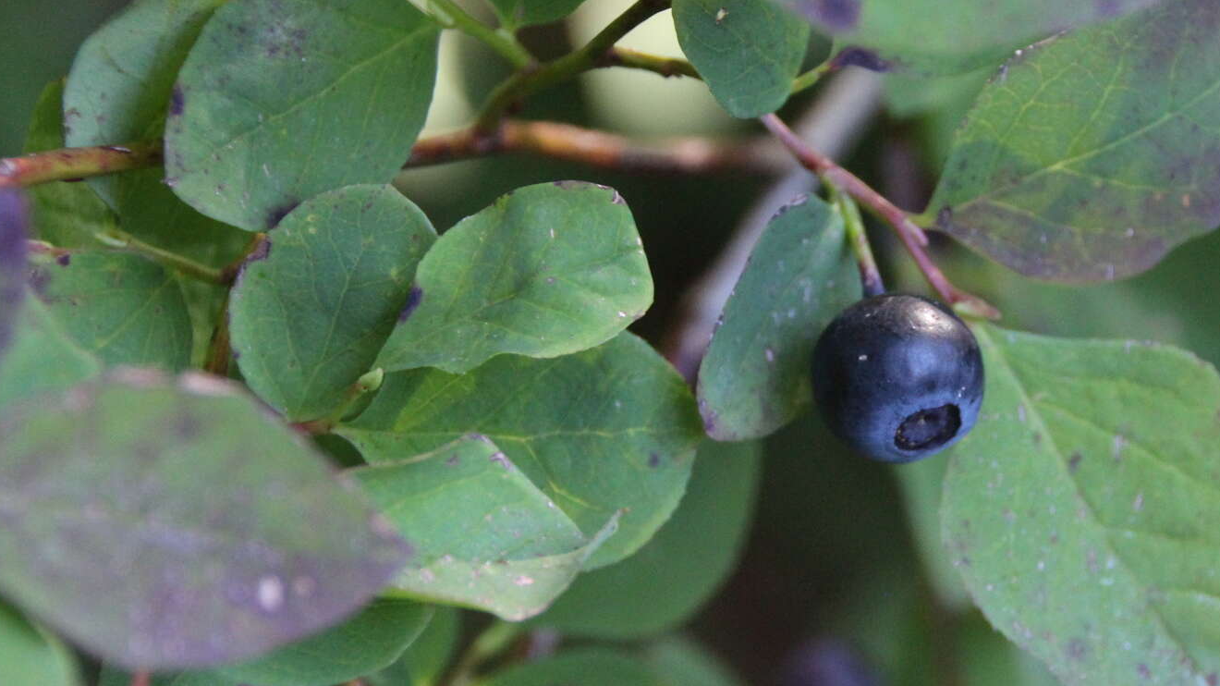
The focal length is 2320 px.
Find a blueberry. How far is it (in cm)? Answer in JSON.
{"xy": [897, 376], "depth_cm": 11.0}
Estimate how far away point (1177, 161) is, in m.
0.115
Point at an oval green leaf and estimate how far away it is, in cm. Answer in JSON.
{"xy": [1136, 543], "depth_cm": 11.2}
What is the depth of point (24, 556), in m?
0.089
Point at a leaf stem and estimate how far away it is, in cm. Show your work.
Position in the image: (884, 214)
Opposite edges: (768, 114), (997, 318)
Size in the image = √((997 - 768)² + (318 - 114)²) = 307 px
Actual size ≈ 1.6 cm
Depth = focal length × actual size / size in the image = 2320 × 1.6 / 307 = 12.1 cm
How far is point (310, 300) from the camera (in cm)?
10.8
